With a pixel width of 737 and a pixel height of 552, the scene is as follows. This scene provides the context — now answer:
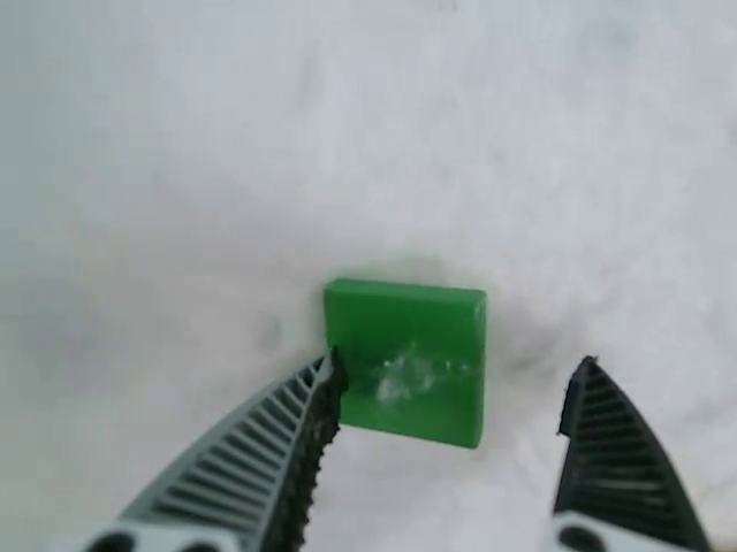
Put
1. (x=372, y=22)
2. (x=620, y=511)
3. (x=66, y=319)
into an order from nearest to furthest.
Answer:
(x=620, y=511), (x=372, y=22), (x=66, y=319)

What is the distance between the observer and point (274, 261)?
11.9 cm

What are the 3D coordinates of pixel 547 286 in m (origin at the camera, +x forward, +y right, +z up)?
(0.119, 0.041, -0.002)

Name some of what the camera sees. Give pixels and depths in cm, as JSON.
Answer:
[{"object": "green square", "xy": [405, 362], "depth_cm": 11.6}]

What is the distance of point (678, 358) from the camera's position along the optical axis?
0.405ft

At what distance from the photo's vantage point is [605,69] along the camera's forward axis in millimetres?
106

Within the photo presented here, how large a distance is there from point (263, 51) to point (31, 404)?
0.10 meters

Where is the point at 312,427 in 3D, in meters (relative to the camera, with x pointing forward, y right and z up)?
(0.103, -0.011, -0.030)

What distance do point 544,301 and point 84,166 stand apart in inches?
4.20

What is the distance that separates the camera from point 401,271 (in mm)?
119

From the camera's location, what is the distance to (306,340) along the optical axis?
124 millimetres

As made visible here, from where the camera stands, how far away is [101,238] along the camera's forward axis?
0.387 feet

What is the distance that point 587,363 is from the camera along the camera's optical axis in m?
0.12

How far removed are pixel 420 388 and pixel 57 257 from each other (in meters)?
0.09

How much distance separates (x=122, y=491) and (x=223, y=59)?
112 mm

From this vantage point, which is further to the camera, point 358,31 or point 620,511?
point 358,31

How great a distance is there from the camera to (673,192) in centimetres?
11.2

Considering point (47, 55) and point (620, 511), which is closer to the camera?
point (620, 511)
